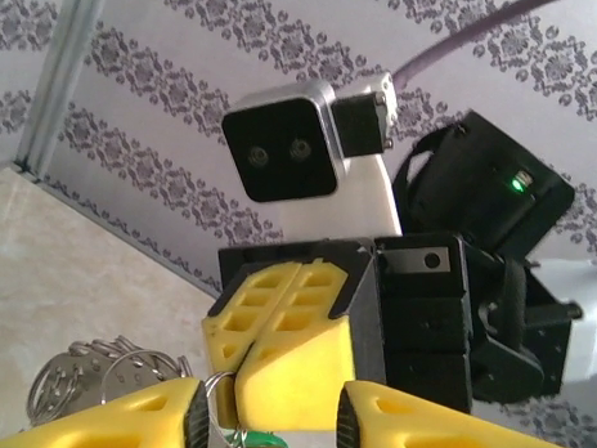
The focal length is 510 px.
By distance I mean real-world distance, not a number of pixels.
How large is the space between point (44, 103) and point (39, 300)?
1.162ft

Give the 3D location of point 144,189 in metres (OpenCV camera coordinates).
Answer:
(-0.242, -0.054, 0.782)

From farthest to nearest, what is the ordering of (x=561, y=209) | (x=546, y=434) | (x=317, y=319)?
1. (x=546, y=434)
2. (x=561, y=209)
3. (x=317, y=319)

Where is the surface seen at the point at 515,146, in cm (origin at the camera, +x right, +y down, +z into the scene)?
(10.3, -3.7, 24.5)

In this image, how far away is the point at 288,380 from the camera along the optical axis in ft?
0.453

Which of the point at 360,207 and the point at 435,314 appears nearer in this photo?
the point at 435,314

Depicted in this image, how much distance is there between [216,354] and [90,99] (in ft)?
2.335

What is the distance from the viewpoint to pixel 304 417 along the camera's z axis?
0.459 ft

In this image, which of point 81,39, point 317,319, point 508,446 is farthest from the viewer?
point 81,39

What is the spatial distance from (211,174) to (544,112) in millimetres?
452

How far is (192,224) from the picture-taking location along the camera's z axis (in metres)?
0.782

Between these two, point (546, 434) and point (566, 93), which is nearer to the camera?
point (566, 93)

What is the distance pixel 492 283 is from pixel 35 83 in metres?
0.709

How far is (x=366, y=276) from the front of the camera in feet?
0.550

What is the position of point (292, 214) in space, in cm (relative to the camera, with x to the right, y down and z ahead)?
(-0.3, -0.4, 22.4)

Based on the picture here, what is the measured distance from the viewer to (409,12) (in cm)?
62.9

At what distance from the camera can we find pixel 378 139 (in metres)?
0.192

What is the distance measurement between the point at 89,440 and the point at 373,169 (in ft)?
0.518

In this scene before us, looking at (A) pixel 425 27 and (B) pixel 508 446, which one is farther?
(A) pixel 425 27

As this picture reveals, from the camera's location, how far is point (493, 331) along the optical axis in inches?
10.71

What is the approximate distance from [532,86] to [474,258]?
457 millimetres

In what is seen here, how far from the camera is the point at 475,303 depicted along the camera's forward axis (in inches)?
10.78

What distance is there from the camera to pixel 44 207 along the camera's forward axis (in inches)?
26.79
